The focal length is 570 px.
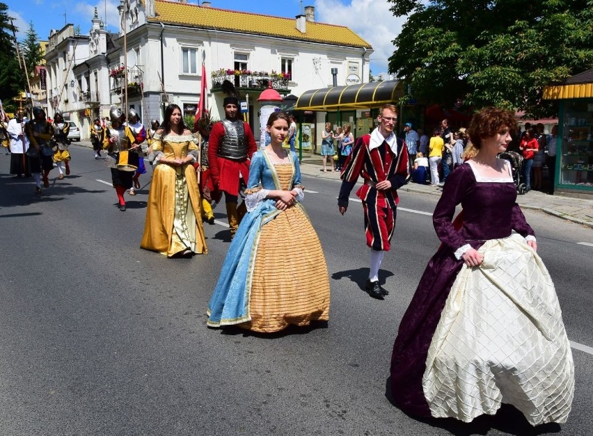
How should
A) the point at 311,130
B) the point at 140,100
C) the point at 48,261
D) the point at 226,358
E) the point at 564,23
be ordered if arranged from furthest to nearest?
the point at 140,100 > the point at 311,130 > the point at 564,23 > the point at 48,261 > the point at 226,358

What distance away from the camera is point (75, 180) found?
1675 centimetres

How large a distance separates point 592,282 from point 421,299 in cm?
394

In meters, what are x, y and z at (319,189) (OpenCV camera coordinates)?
(0.61, -0.76, 15.36)

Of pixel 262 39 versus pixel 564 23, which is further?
pixel 262 39

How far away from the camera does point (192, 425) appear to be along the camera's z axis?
10.5 feet

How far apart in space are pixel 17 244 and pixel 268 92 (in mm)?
10601

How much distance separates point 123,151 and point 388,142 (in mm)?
6967

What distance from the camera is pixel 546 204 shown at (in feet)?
41.8

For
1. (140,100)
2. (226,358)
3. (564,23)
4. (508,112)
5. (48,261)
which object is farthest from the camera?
(140,100)

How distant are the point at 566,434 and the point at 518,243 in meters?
1.06

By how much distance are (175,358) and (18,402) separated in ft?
3.43

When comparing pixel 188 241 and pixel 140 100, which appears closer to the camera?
pixel 188 241

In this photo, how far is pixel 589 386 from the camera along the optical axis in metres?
3.64

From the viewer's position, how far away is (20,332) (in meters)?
4.64

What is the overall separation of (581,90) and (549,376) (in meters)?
11.9

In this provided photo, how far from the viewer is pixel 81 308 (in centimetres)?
522

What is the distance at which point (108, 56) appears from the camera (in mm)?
49156

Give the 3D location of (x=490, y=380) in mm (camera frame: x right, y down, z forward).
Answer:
(989, 827, 2924)

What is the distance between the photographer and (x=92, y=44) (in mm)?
53812

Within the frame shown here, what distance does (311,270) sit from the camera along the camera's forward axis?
175 inches

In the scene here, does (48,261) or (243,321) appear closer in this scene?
(243,321)

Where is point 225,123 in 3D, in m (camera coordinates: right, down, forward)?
(-0.95, -1.25, 7.60)
